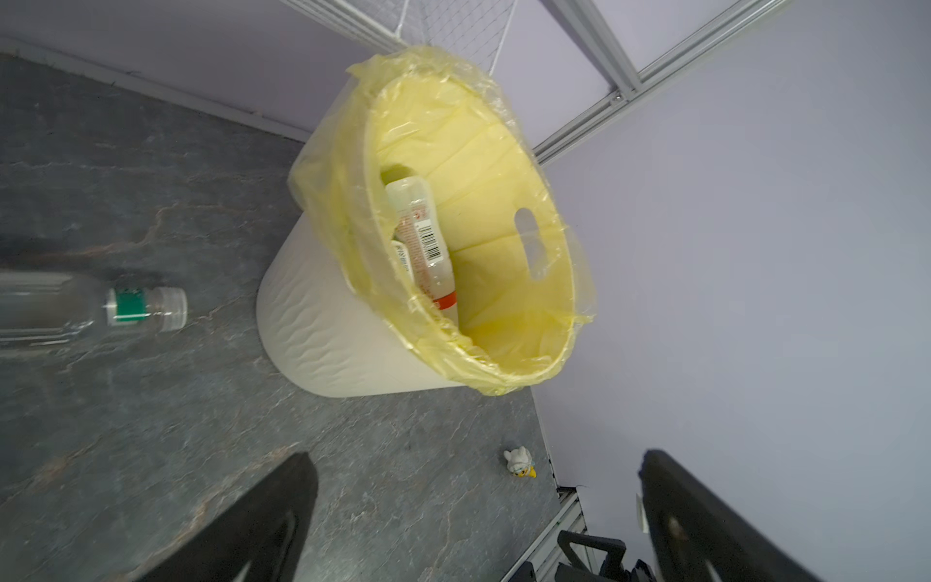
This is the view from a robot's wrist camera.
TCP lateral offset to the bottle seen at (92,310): left 34.9 centimetres
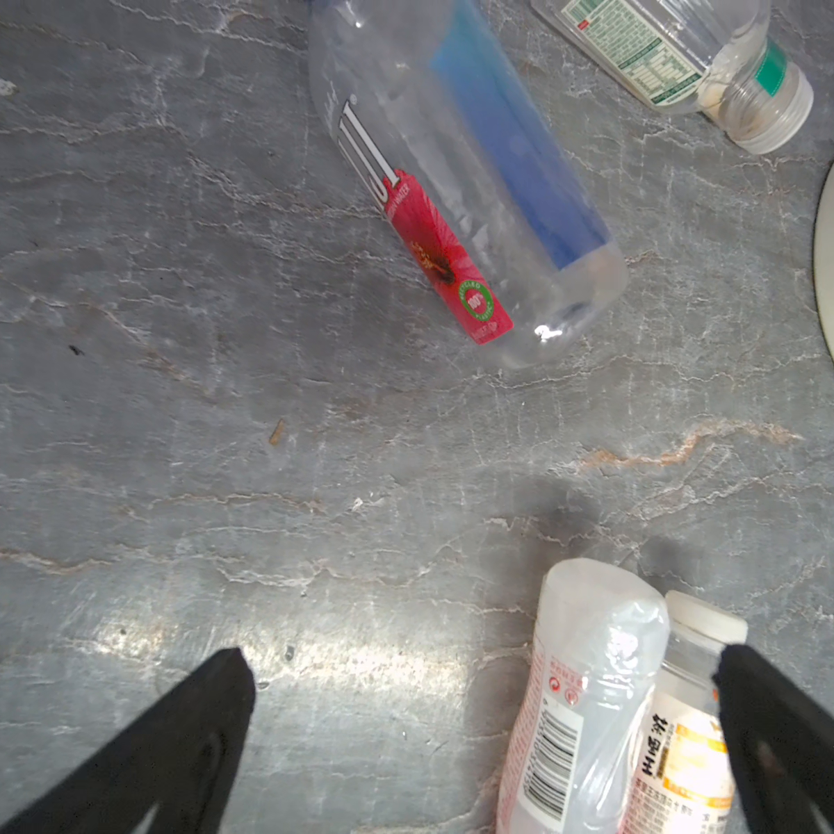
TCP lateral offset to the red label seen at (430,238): left 1.3 centimetres
